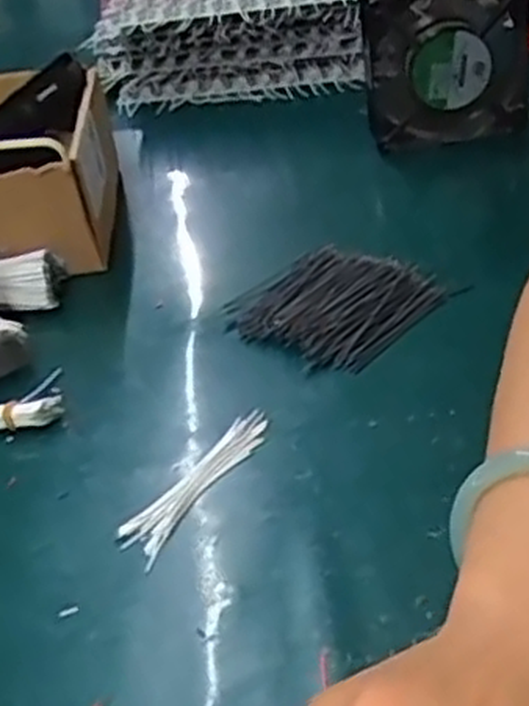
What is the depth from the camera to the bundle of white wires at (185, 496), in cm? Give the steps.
Opposite edges: (258, 410), (139, 544)
Physical size across the view ≈ 8.7 cm
Apparent size = √((258 - 139)² + (544 - 410)²) = 179 px
Focal length ≈ 880 px
Depth = focal length × physical size / apparent size = 880 × 8.7 / 179 = 42.8 cm
